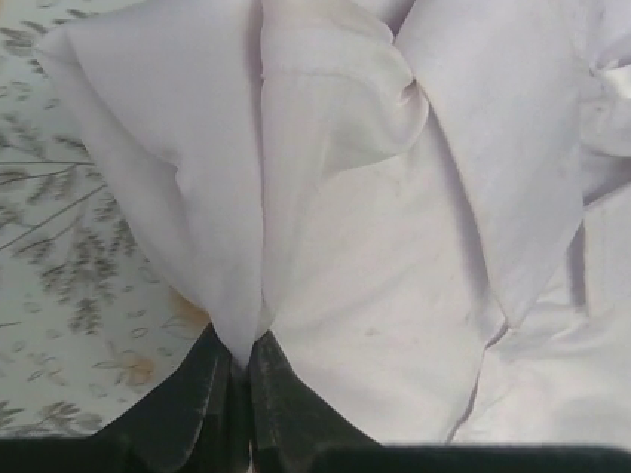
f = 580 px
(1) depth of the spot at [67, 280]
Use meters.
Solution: Approximately 0.249 meters.
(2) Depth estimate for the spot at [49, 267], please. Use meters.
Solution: About 0.247 meters from the camera.
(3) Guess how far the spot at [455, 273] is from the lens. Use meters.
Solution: 0.192 meters.
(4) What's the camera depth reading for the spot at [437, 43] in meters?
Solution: Estimated at 0.160 meters.
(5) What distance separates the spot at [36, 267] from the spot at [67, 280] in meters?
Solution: Roughly 0.015 meters in a straight line.
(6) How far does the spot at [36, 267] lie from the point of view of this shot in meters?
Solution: The depth is 0.246 meters.
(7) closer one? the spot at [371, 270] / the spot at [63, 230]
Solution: It's the spot at [371, 270].
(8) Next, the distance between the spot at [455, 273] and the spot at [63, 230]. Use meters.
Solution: approx 0.163 meters
